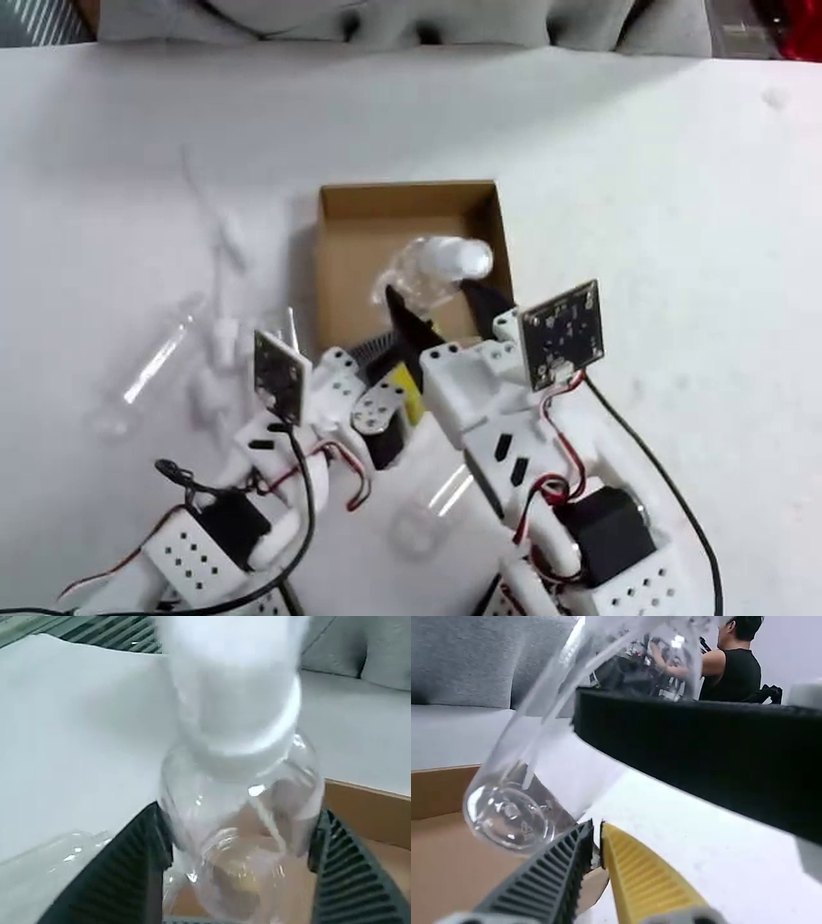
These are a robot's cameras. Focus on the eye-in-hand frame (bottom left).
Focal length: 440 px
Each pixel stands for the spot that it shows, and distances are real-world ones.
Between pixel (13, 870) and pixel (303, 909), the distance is 0.23 meters.
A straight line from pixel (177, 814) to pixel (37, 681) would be 0.52 meters long.
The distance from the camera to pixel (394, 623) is 0.39 meters.
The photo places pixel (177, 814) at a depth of 0.12 meters.
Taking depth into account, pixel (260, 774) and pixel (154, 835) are 0.03 meters apart.
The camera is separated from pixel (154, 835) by 0.12 meters.
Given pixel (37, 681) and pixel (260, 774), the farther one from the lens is pixel (37, 681).
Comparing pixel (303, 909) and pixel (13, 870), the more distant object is pixel (13, 870).
